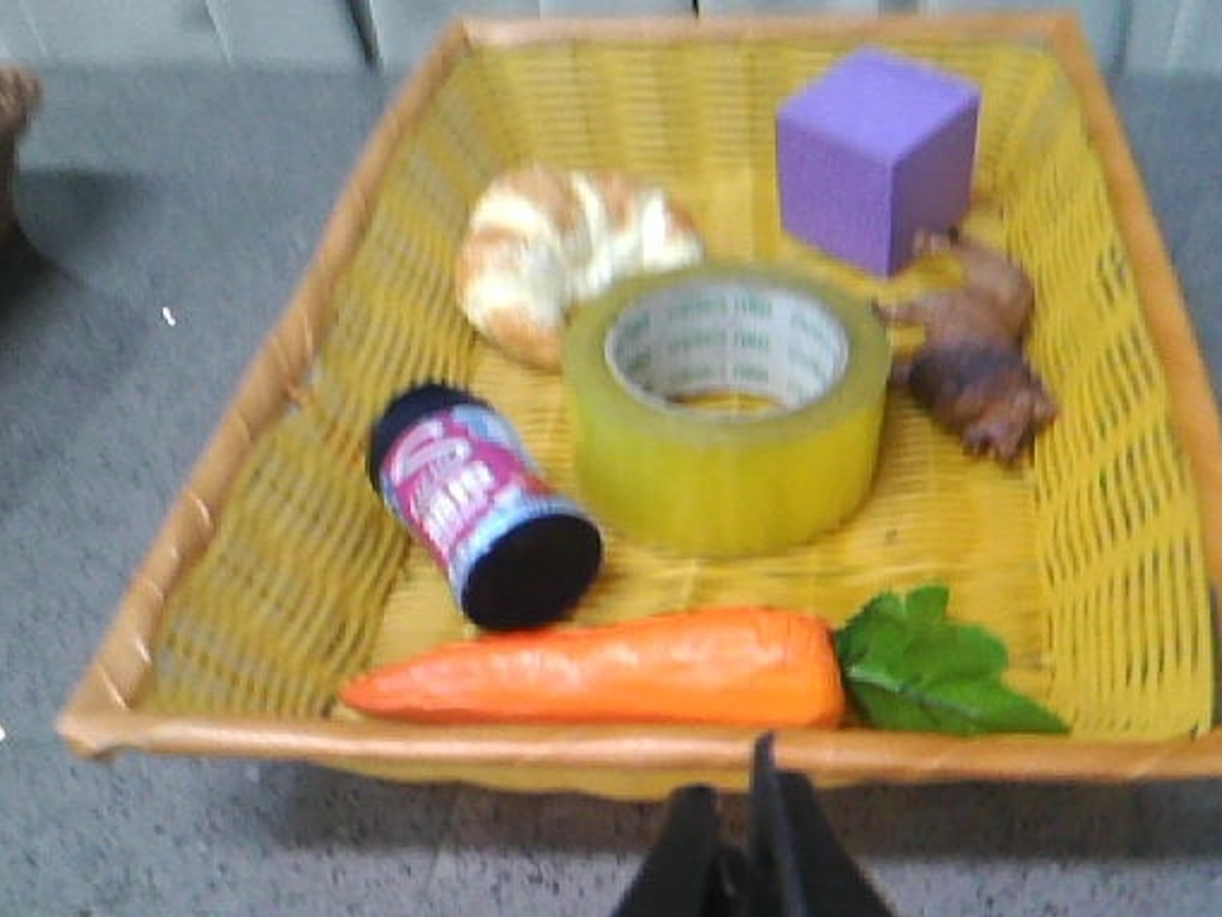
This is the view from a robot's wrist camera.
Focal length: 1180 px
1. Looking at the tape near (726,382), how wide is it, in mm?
That'd be about 99 mm.
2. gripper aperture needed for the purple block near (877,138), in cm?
About 8.0 cm across.
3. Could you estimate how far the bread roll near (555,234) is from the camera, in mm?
That's 456 mm.
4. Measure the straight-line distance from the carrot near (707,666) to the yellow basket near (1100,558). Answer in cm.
Straight line: 12.8 cm.
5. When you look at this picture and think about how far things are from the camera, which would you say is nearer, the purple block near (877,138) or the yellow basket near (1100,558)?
The yellow basket.
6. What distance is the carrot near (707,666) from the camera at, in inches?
The depth is 12.3 in.
